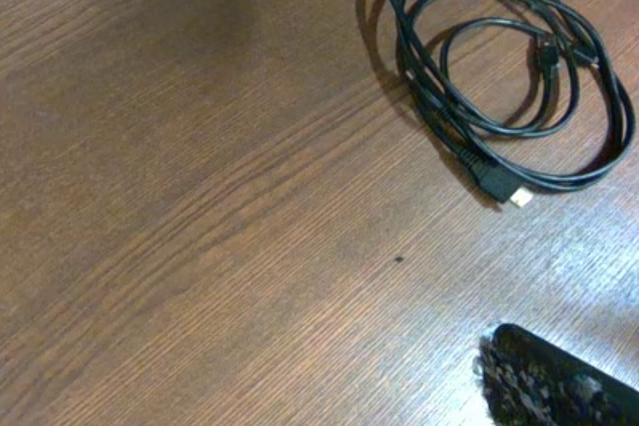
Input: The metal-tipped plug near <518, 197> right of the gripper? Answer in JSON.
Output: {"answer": true}
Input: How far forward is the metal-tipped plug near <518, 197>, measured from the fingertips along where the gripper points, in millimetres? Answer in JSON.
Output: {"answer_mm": 238}
